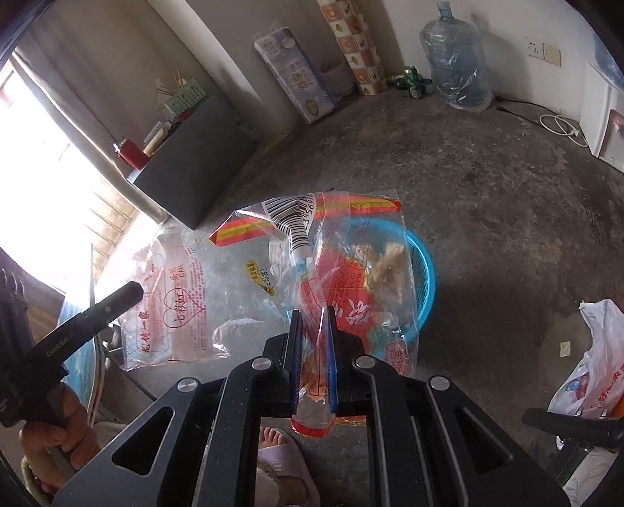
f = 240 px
- Which object lies further away from the lens, the spot at pixel column 227, row 346 or the spot at pixel column 476, row 360?
- The spot at pixel column 476, row 360.
- Does the gap between the lens and the spot at pixel column 393, row 146 exceed 140 cm? Answer yes or no.
- No.
- How far apart, point to point, are the spot at pixel column 227, row 346 and the spot at pixel column 209, row 394?
- 8.6 cm.
- Find the distance between the spot at pixel column 441, row 372 and the spot at pixel column 476, row 360.
- 8.4 cm.
